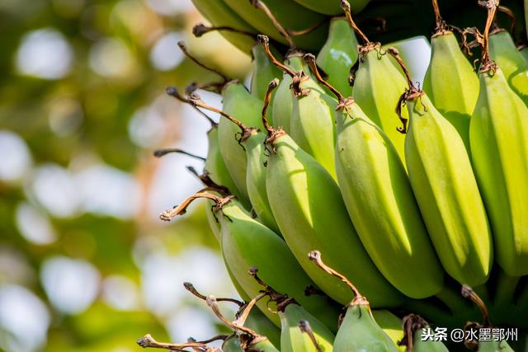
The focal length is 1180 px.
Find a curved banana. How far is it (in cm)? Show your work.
Location: (382, 202)
Edge pixels: (313, 57), (423, 298)
Apparent size = √((423 − 313)² + (298 − 57)²) = 265 px
Real size ≈ 13.8 cm
Distance = focal length × real size ÷ apparent size = 1180 × 13.8 ÷ 265 = 61.4 cm
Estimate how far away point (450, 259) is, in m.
0.61
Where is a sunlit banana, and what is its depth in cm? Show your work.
Location: (445, 190)
Edge pixels: (394, 49), (477, 283)
Apparent size = √((477 − 394)² + (283 − 49)²) = 248 px
Real size ≈ 12.9 cm
Distance = focal length × real size ÷ apparent size = 1180 × 12.9 ÷ 248 = 61.4 cm
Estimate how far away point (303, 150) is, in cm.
65.5
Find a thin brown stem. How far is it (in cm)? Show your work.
Location: (188, 202)
Edge pixels: (159, 216), (228, 197)
Apparent size = √((228 − 159)² + (216 − 197)²) = 72 px
Real size ≈ 4.0 cm
Distance = focal length × real size ÷ apparent size = 1180 × 4.0 ÷ 72 = 65.6 cm
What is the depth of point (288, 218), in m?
0.63
